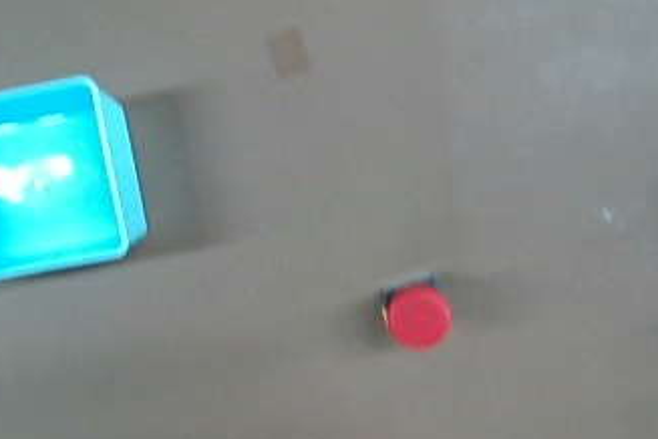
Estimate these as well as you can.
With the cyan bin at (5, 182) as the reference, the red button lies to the right in the picture.
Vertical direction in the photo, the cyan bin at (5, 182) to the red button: down.
